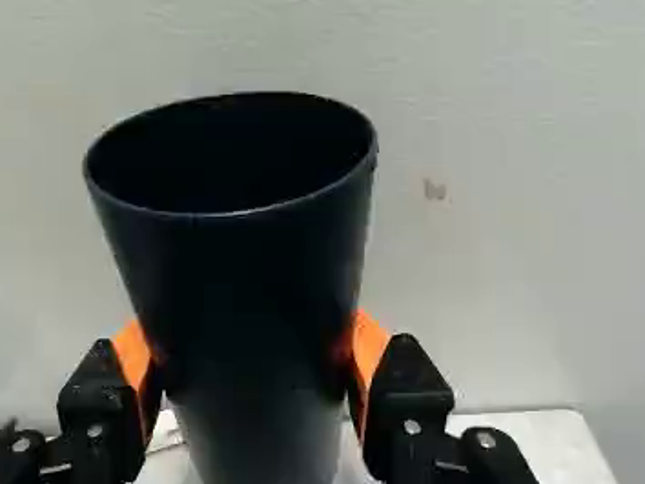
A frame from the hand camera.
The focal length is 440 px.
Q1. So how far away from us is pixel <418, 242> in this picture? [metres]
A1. 0.220 metres

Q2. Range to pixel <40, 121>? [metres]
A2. 0.176 metres

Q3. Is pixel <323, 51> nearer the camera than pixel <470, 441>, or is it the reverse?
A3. Pixel <470, 441>

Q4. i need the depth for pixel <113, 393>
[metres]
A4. 0.117 metres

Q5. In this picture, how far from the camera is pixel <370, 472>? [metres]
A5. 0.139 metres

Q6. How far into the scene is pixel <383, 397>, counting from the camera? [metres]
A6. 0.126 metres

